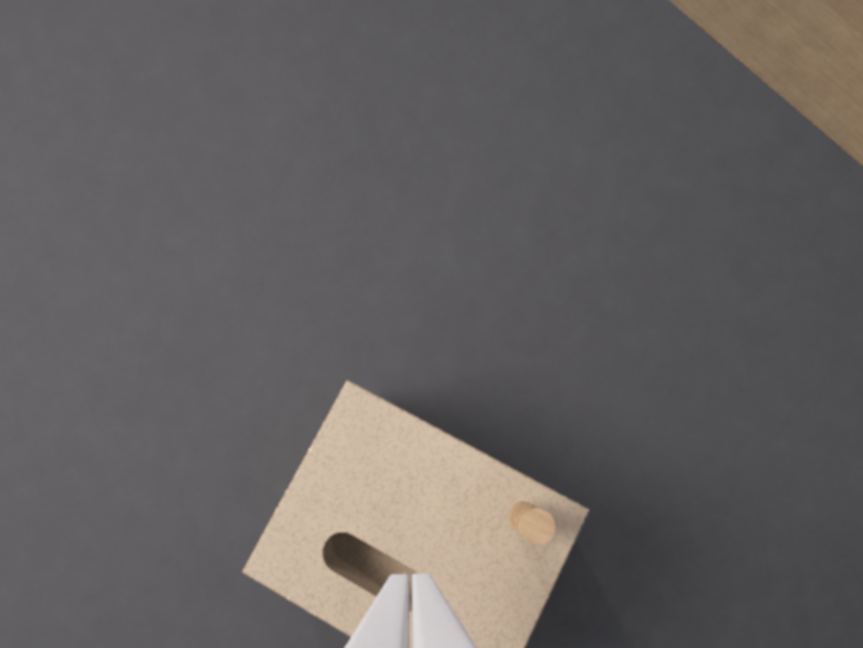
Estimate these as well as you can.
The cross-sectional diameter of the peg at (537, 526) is 0.4 in.
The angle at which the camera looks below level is 79°.
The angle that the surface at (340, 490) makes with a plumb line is 90°.
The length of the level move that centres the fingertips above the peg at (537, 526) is 1.5 in.
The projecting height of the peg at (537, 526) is 1.2 in.
